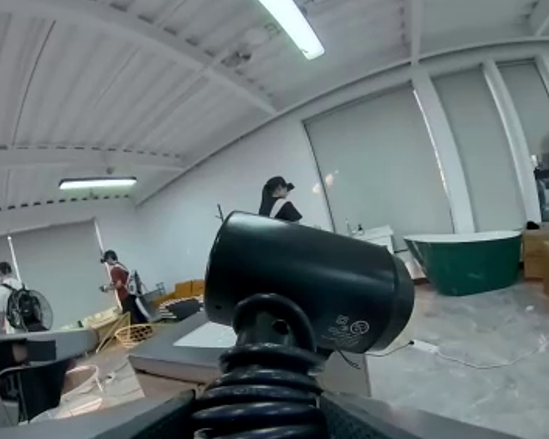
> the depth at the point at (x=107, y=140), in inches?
111
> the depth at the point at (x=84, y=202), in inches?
165
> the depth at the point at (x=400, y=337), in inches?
64
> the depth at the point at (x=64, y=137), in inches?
90
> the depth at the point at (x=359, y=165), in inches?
127
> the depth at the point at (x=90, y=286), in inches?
154
